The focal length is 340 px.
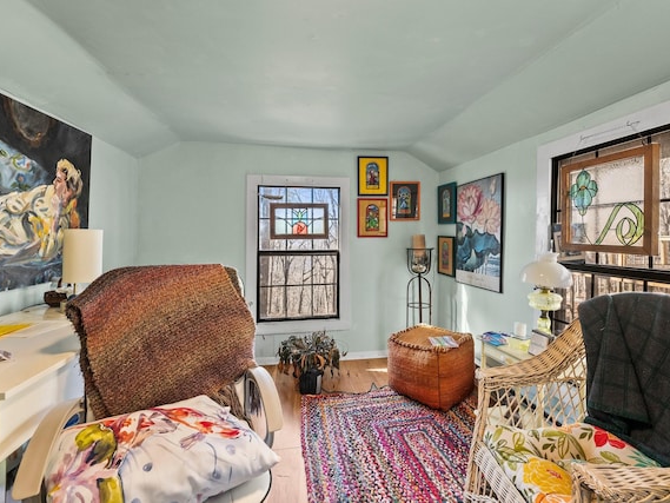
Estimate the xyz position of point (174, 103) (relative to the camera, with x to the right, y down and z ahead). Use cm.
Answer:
(-112, -105, 248)

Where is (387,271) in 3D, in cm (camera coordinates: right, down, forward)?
(60, 22, 380)

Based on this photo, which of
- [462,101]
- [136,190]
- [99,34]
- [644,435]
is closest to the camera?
[644,435]

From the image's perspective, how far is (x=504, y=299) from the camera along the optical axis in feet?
9.05

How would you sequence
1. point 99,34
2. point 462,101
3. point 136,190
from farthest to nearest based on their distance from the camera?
1. point 136,190
2. point 462,101
3. point 99,34

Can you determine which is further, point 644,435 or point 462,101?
point 462,101

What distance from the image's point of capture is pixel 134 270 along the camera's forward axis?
147 cm

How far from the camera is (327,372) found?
11.0ft

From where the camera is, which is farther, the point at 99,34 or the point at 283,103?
the point at 283,103

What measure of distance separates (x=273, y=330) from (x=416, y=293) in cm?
162

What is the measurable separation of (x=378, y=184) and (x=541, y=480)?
306 centimetres

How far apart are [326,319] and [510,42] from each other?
2851 mm

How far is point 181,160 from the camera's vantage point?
11.3 ft

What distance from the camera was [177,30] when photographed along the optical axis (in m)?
1.62

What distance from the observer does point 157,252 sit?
341 centimetres

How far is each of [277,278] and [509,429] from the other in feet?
8.80

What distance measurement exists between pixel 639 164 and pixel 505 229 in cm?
107

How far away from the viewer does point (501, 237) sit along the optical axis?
110 inches

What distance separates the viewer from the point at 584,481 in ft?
2.72

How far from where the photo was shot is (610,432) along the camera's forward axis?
50.1 inches

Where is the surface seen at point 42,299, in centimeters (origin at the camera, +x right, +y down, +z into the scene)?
(-171, 28, 211)

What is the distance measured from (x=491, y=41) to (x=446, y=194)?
2107 millimetres

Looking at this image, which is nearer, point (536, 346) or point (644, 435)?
point (644, 435)
